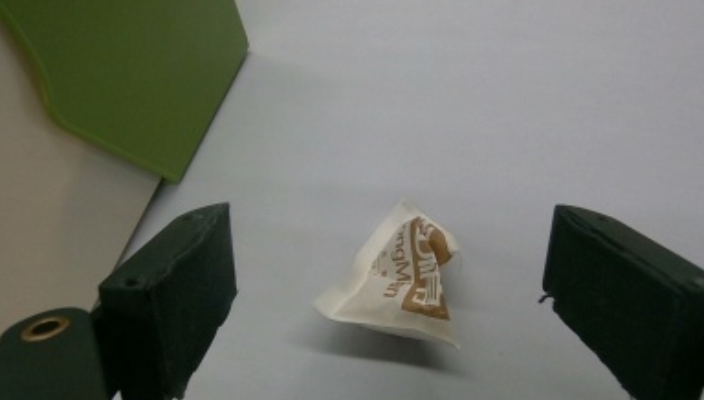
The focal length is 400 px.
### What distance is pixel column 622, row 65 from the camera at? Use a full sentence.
The distance from the camera to pixel column 622, row 65 is 21.8 cm.

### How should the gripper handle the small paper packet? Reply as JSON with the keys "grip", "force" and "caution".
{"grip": "close the jaws on both sides of the packet", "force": "gentle", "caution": "avoid crushing or tearing the paper"}

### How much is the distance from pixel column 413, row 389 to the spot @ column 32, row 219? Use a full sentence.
As the crow flies, pixel column 413, row 389 to the spot @ column 32, row 219 is 13.5 cm.

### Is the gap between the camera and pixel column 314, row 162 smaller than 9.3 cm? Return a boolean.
False

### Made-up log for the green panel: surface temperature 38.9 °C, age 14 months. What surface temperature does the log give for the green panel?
38.9 °C

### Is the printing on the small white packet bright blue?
No, it's brown.

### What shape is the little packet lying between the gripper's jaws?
It is roughly a pyramid with pointed corners.

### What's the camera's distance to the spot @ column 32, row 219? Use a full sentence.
The spot @ column 32, row 219 appears at a camera distance of 12.8 cm.

